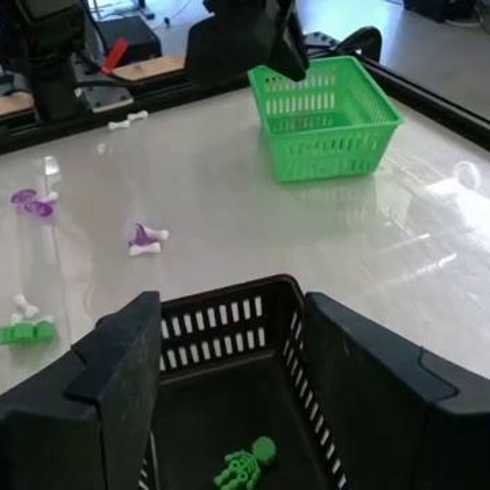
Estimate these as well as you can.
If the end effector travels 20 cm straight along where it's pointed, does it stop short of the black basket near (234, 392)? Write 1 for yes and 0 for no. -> 0
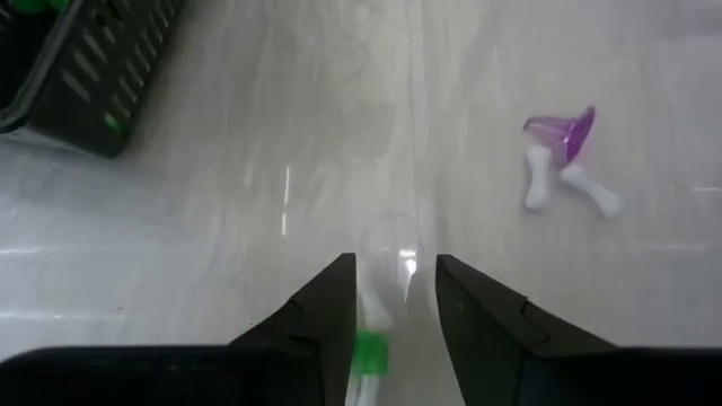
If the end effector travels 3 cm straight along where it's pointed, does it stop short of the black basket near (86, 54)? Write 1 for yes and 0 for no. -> 0
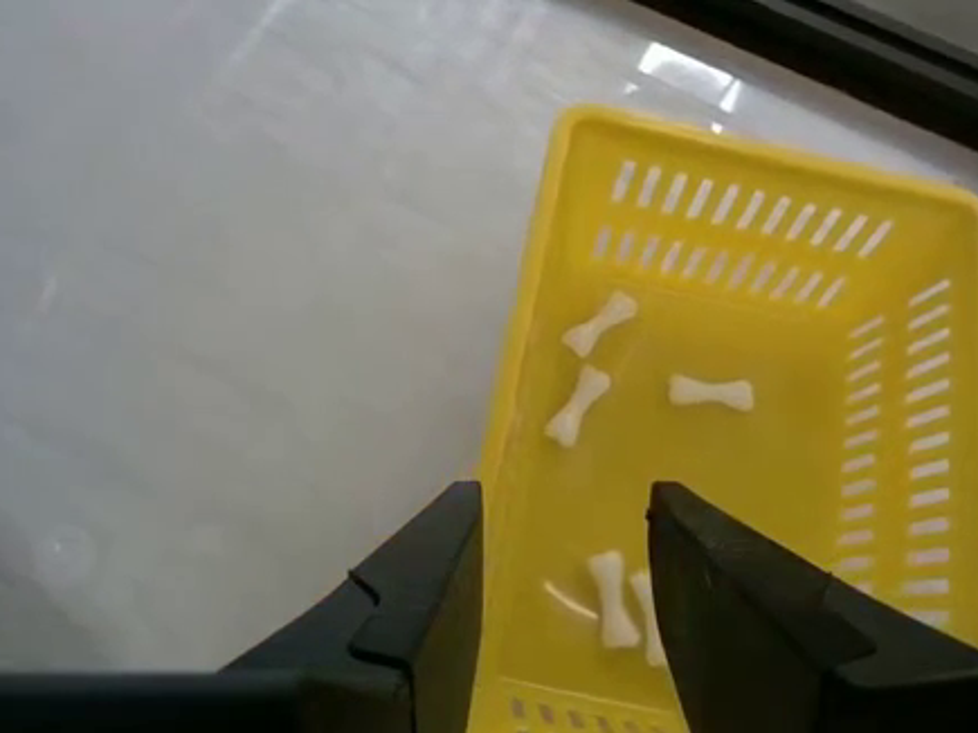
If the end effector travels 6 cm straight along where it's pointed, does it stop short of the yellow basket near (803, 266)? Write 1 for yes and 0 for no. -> 1
